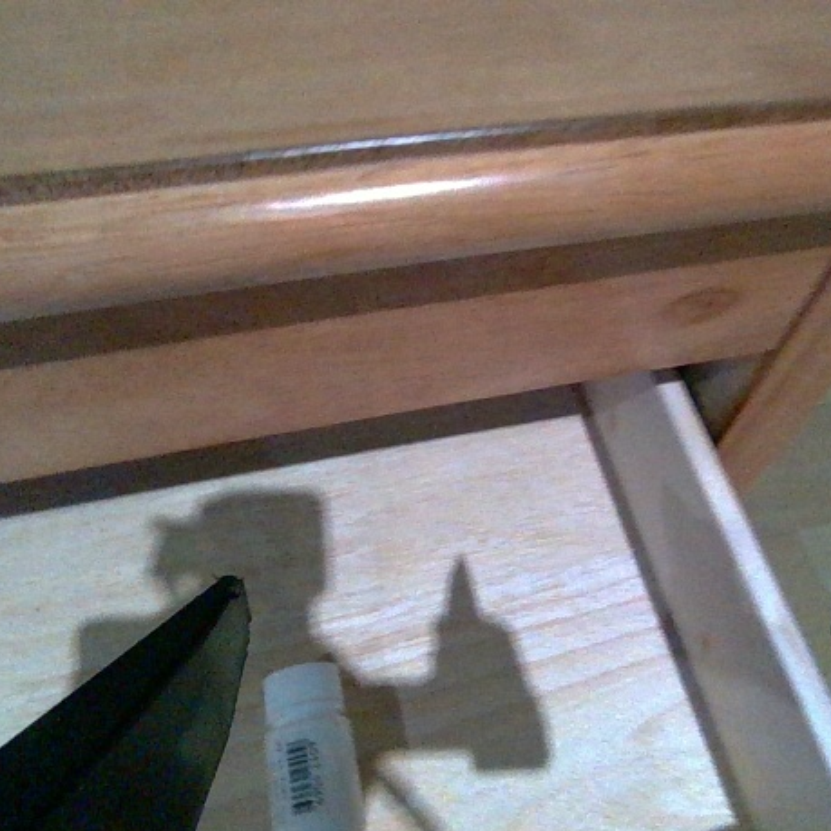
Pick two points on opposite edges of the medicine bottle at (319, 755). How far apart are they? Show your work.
Actual size: about 2.8 cm
Edges: (268, 761), (354, 752)
Size in the image = sqrt((354 - 268)^2 + (761 - 752)^2) = 86 px
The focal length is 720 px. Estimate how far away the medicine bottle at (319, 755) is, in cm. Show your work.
Depth = focal length * actual size / size in the image = 720 * 2.8 / 86 = 23.4 cm
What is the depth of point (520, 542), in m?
0.315
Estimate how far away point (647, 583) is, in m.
0.310
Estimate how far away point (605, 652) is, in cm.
29.5
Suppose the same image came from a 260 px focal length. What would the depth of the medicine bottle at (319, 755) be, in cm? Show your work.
Depth = focal length * actual size / size in the image = 260 * 2.8 / 86 = 8.5 cm
